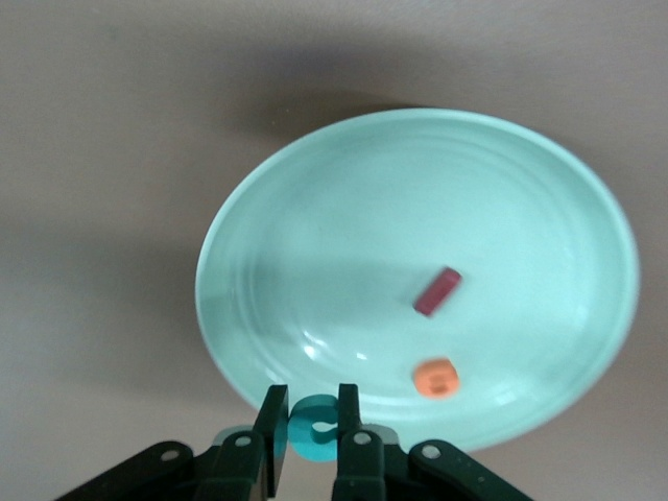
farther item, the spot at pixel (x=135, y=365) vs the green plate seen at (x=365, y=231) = spot at pixel (x=135, y=365)
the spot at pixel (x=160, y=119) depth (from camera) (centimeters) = 17.4
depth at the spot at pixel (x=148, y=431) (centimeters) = 28.4
